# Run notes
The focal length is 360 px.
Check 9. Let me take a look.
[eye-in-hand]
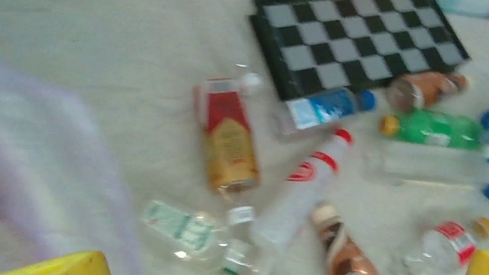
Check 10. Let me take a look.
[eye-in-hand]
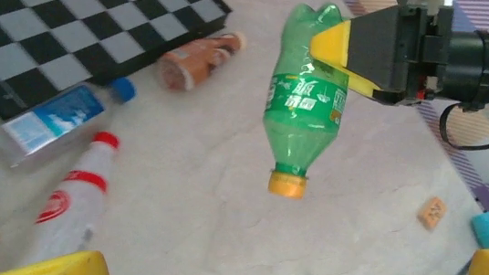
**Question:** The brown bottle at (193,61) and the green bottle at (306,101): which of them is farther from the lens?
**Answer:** The brown bottle.

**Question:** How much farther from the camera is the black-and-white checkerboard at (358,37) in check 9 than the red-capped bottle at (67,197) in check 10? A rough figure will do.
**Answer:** 22 cm.

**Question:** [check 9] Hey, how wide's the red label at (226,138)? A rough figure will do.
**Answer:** 6 cm.

